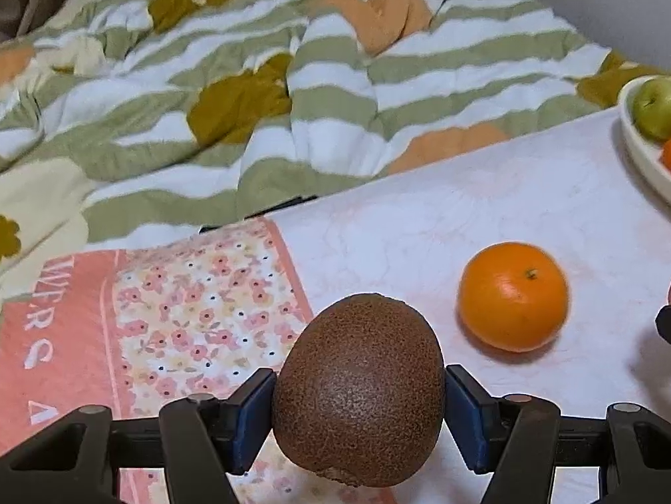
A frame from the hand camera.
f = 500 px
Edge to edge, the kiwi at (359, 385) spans 4.8cm.
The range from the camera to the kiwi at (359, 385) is 13.1cm.
